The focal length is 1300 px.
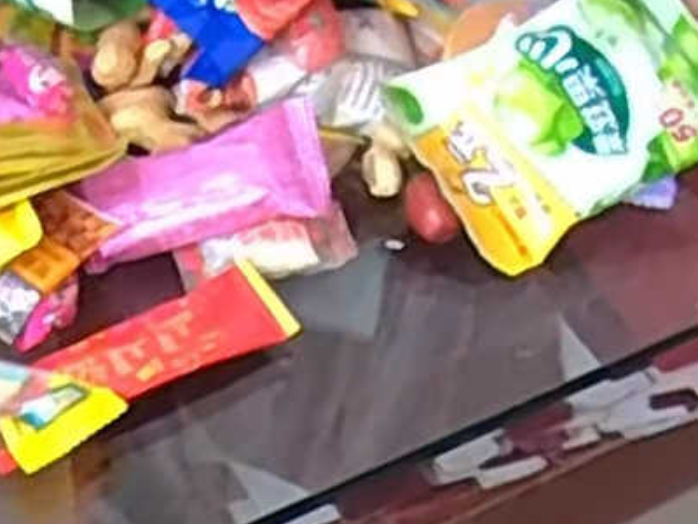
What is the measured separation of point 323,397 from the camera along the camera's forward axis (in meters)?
1.80

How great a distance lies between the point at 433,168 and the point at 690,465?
598 millimetres

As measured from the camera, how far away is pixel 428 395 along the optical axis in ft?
5.89

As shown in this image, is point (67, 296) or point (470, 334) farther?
point (470, 334)

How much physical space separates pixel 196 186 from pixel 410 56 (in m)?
0.13

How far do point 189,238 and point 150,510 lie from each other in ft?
4.06

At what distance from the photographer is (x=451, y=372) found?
177.4 cm

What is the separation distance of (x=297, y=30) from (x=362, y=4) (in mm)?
56

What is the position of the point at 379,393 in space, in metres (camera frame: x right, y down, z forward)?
(0.041, 0.181, 1.794)

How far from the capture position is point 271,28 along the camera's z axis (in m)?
0.48

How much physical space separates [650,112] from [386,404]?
1338 mm

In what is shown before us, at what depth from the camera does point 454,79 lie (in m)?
0.49

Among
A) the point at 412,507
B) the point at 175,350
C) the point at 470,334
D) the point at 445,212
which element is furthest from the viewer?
the point at 470,334

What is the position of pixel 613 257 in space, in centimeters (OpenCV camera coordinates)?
(17.7, -0.3, 88.9)

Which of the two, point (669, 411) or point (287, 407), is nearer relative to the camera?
point (669, 411)

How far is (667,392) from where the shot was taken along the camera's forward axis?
90.6 centimetres

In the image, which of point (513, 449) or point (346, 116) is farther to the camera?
point (513, 449)

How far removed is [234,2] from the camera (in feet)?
1.60

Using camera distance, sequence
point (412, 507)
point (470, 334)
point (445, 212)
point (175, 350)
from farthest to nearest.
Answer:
point (470, 334)
point (412, 507)
point (445, 212)
point (175, 350)

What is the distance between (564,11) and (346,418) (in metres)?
1.34

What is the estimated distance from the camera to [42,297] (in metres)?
0.42

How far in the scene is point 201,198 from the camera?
44.4 cm

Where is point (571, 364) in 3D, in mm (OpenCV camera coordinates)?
(154, 71, 917)
